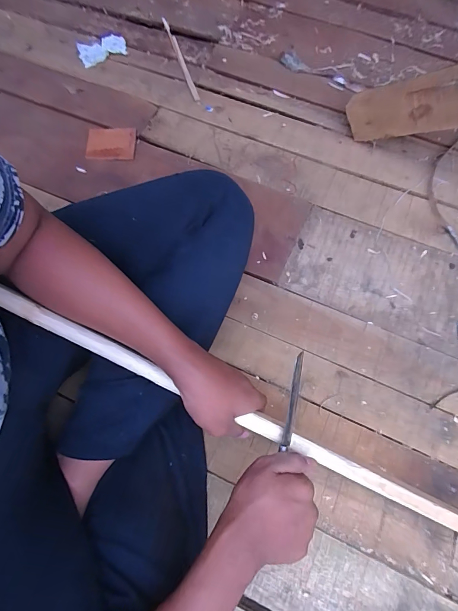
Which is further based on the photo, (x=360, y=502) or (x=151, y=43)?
(x=151, y=43)

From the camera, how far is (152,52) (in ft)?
2.942

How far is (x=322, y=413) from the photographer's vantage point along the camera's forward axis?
21.75 inches

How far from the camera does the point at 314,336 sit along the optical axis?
0.597m

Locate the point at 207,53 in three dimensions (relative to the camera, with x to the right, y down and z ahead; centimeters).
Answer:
(-5.2, -62.1, 85.3)

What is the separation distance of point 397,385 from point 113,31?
107.9 cm

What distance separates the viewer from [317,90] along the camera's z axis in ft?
2.653

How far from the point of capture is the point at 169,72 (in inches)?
33.65

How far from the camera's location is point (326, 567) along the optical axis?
1.545 feet

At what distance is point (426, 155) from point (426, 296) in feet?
1.099

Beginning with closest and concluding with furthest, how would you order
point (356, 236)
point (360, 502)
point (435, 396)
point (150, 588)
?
point (150, 588) < point (360, 502) < point (435, 396) < point (356, 236)

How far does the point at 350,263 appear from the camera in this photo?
0.655 m

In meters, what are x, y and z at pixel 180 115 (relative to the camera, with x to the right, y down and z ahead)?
(-0.113, -0.439, 0.801)

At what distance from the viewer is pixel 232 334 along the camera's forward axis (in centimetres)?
60.3

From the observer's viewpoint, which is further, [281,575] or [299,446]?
[281,575]

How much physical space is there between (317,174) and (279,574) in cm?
70.4

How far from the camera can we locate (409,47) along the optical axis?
2.892ft

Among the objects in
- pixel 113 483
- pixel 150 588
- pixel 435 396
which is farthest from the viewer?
pixel 435 396

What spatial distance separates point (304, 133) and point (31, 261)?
0.646m

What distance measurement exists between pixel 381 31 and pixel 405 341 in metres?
0.826

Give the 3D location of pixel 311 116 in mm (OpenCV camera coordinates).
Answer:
(188, -433, 796)

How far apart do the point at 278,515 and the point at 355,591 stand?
8.95 inches

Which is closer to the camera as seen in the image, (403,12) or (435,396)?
(435,396)
